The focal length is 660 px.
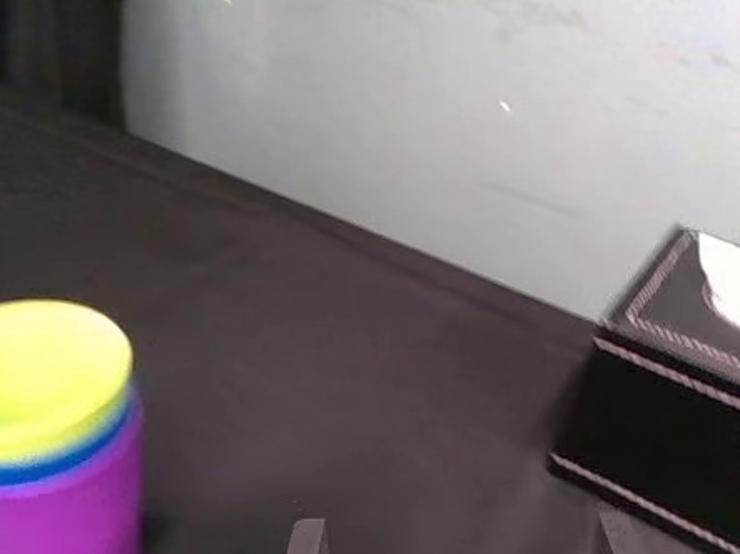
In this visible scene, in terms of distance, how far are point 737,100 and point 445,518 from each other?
47.1cm

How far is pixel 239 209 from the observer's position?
0.533 meters

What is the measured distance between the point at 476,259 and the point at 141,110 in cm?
58.6

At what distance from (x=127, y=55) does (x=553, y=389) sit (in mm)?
874

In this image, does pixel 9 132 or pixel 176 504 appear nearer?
pixel 176 504

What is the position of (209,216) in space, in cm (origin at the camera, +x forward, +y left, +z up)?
(52.1, 12.2, 4.6)

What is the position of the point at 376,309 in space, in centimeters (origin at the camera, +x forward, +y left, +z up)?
(43.1, -0.5, -2.2)

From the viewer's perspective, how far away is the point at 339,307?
42.9cm

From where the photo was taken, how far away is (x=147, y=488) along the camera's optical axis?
0.296 metres

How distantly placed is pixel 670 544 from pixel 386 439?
0.145m

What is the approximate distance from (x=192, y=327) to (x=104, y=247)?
0.114 metres

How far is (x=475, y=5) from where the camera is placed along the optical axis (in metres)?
0.673

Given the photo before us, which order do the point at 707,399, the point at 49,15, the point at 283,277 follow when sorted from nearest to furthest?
the point at 707,399 → the point at 283,277 → the point at 49,15

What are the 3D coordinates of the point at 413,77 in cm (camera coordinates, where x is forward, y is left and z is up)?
(74.7, -4.9, 22.0)

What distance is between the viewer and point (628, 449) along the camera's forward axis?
0.285m

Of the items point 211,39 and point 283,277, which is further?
point 211,39

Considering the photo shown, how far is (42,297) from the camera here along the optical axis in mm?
414

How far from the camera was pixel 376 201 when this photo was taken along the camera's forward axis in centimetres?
84.5

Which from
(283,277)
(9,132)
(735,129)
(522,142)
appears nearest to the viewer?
(283,277)

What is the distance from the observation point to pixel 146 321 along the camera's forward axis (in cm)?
40.3

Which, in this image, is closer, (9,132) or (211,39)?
(9,132)

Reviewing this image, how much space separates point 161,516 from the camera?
0.284 meters

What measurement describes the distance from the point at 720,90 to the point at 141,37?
77.4 centimetres
